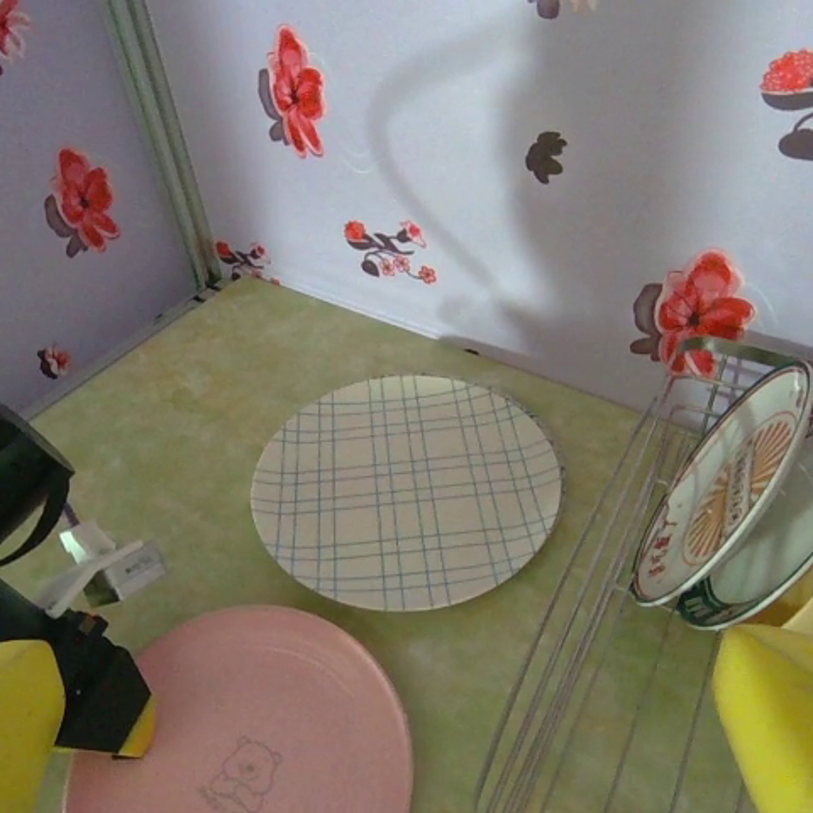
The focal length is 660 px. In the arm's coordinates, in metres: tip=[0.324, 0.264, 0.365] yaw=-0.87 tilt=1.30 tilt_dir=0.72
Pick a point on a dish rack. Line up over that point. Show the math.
Dish rack: at (608, 727)
Going straight down, the gripper lands: below the image
Error right in the image ≈ 0.111 m
Error up in the image ≈ 0.135 m
Image right, in the arm's axes = (cos(yaw), sin(yaw)) = (cos(-0.87), sin(-0.87)) = (0.645, -0.764)
Image up, in the arm's axes = (-sin(yaw), cos(yaw)) = (0.764, 0.645)
Move = error right · image right + error up · image up = 0.111 · (0.645, -0.764) + 0.135 · (0.764, 0.645) = (0.175, 0.002) m
Goal = tip + move = (0.324, 0.264) + (0.175, 0.002) = (0.499, 0.266) m
Distance to move = √(0.175² + 0.002²) = 0.175 m
Already lined up (within 0.02 m)? 0.175 ≥ 0.02, so no
